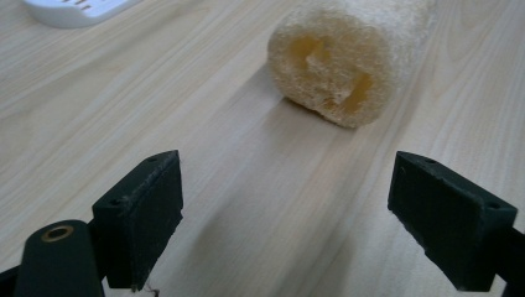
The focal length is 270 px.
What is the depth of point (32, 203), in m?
0.123
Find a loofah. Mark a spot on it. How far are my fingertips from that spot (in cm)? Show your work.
Where the fingertips would meet: at (285, 166), depth ≈ 11.4 cm
Loofah: at (349, 56), depth ≈ 10.7 cm
Ahead = object depth − fingertip depth = 10.7 − 11.4 = -0.7 cm
Right of the fingertips ≈ 2.5 cm
Down from the fingertips ≈ -4.4 cm
Distance = √(ahead² + right² + down²) = √((-0.7)² + 2.5² + (-4.4)²) = 5.1 cm
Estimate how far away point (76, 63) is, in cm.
16.8
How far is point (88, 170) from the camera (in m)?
0.132
